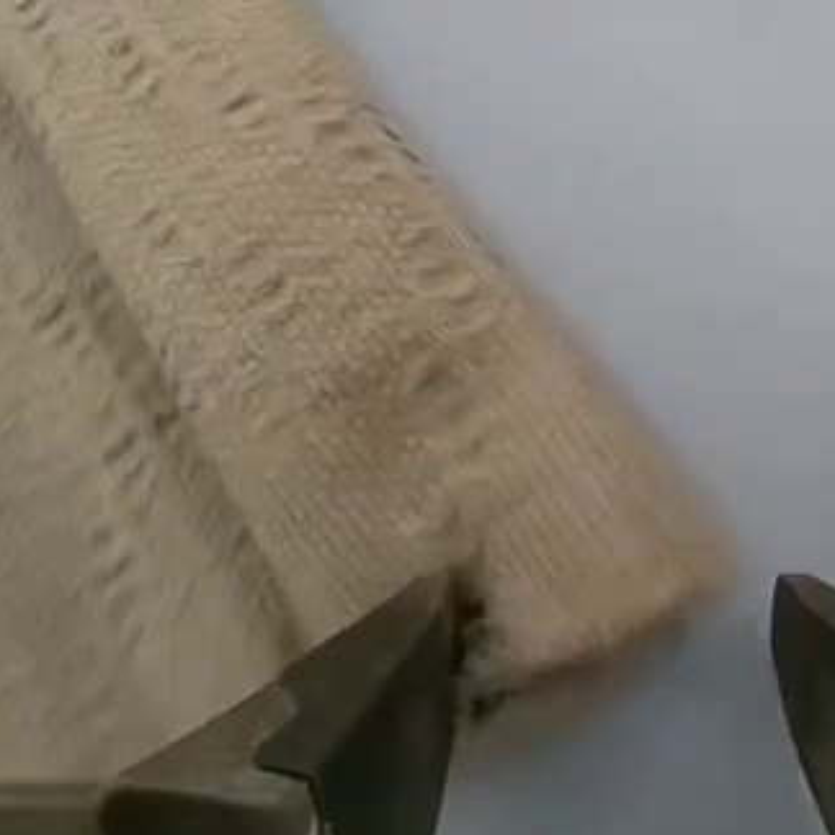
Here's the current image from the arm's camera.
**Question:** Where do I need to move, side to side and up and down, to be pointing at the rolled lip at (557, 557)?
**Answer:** left: 0.8 cm / up: 0.7 cm

